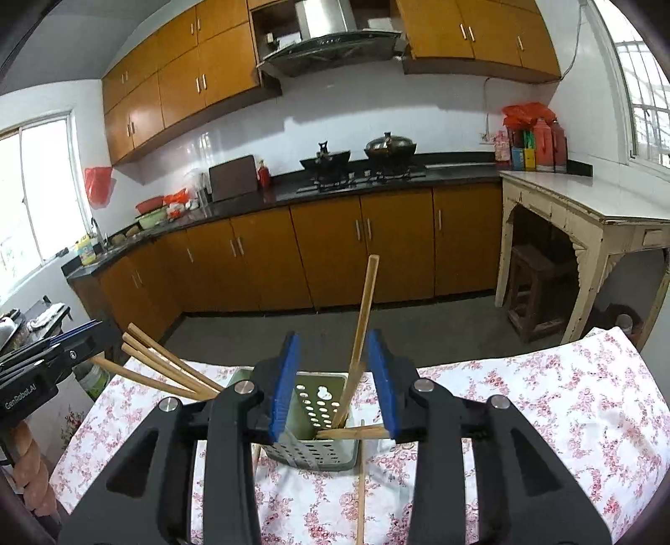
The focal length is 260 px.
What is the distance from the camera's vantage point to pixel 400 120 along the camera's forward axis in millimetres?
1529

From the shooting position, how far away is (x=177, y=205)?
1.870 m

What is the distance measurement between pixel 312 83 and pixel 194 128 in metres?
1.053

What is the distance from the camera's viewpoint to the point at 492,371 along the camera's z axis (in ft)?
1.154

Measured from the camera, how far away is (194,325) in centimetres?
178.0

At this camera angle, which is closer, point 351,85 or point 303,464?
point 303,464

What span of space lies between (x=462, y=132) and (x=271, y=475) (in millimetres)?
2031

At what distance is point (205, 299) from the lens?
1753 millimetres

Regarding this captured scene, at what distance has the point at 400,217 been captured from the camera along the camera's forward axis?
1.302 metres

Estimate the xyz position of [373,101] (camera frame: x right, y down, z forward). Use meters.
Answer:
(0.268, -1.181, 1.495)

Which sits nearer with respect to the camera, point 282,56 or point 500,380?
point 500,380

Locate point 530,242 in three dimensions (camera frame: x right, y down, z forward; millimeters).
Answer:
(1123, -174, 1164)

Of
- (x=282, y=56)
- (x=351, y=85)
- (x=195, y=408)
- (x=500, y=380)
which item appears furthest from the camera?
(x=351, y=85)

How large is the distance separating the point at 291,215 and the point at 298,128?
776mm

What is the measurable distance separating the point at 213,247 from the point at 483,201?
1.622 metres

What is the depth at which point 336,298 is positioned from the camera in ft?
5.242

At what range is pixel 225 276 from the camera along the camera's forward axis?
5.315 feet
